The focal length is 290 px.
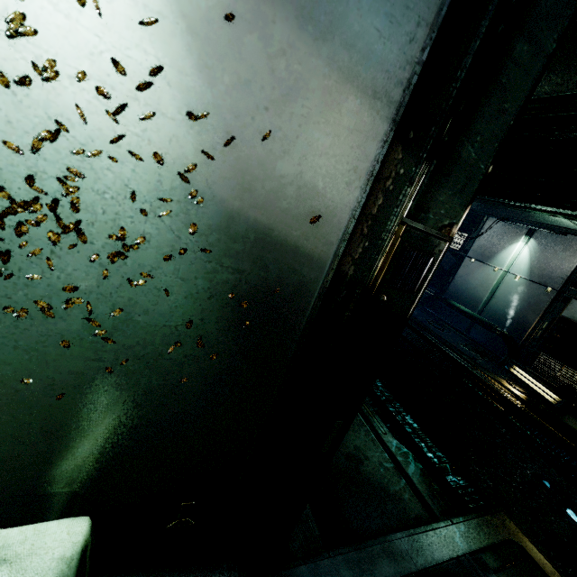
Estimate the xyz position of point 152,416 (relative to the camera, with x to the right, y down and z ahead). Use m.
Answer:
(-0.50, 0.47, 1.06)

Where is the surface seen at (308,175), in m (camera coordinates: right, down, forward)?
(0.06, -0.34, 0.88)

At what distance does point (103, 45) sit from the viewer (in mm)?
613

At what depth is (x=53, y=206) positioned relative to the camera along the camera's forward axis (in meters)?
0.61

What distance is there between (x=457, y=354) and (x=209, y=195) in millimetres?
9454

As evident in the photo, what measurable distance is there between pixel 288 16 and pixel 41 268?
881mm

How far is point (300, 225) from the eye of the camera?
0.94m

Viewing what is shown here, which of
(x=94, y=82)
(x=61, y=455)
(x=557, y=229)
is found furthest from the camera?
(x=557, y=229)

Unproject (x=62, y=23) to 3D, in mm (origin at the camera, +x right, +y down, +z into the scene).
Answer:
(-454, -532, 581)

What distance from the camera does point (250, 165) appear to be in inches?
31.9

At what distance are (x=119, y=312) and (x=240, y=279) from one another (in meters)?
0.35

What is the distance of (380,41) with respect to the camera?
79 cm

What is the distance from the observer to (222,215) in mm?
842

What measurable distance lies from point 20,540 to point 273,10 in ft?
4.70

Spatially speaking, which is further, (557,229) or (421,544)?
(557,229)

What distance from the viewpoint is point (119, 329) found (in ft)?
2.89

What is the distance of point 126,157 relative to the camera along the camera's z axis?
708mm

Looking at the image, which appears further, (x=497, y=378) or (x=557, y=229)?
(x=557, y=229)

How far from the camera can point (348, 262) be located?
3.49ft

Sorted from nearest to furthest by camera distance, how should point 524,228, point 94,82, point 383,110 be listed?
1. point 94,82
2. point 383,110
3. point 524,228

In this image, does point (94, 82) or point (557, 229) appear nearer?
point (94, 82)

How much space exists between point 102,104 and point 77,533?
1.12 m

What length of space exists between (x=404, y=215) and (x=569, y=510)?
7146 millimetres
